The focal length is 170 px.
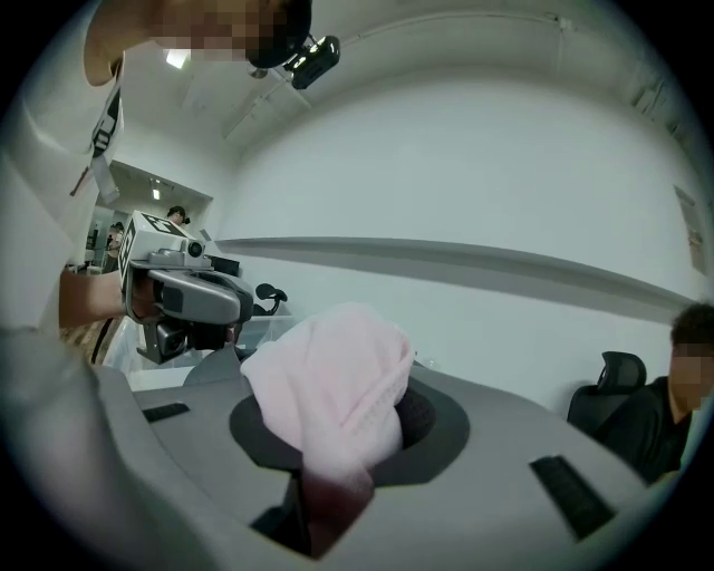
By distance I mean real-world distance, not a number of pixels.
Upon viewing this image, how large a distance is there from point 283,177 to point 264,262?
0.806 metres

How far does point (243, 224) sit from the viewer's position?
1.573 metres

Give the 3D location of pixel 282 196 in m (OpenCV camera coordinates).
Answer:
(-0.587, -0.700, 1.261)

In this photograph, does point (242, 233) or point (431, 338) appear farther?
point (242, 233)

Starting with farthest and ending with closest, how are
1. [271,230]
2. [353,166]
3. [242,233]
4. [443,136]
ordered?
[242,233] → [271,230] → [353,166] → [443,136]

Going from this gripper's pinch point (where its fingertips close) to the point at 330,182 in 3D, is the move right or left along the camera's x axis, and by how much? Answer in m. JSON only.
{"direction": "left", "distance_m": 0.142}

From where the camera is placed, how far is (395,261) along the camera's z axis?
0.897m

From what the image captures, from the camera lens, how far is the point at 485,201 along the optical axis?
56.3 centimetres

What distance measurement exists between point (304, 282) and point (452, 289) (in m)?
0.963

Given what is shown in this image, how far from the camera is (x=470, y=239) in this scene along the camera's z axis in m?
0.588

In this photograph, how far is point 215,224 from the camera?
210.6cm

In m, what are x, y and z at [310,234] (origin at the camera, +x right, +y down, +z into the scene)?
(-0.270, -0.291, 1.024)

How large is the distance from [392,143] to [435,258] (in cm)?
71.4

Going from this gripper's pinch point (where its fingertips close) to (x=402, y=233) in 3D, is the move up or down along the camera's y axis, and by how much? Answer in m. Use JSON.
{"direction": "up", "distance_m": 0.268}

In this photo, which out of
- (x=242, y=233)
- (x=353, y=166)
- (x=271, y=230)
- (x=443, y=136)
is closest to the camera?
(x=443, y=136)

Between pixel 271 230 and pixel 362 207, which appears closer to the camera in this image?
pixel 362 207

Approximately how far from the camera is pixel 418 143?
73.5 cm

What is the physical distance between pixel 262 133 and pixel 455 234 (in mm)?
2851

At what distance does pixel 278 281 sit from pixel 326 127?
4.570 feet

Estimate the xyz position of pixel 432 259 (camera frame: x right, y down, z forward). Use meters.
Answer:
(0.394, -0.110, 0.801)

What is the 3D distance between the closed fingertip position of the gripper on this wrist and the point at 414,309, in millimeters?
782

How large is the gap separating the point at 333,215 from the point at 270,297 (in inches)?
25.13

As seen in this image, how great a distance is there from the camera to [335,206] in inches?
37.64

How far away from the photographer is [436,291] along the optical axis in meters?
0.774

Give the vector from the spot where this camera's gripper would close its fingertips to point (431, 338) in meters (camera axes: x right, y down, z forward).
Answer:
(0.384, 0.227, 0.652)

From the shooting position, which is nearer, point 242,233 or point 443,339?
point 443,339

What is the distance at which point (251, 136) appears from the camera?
1.842 meters
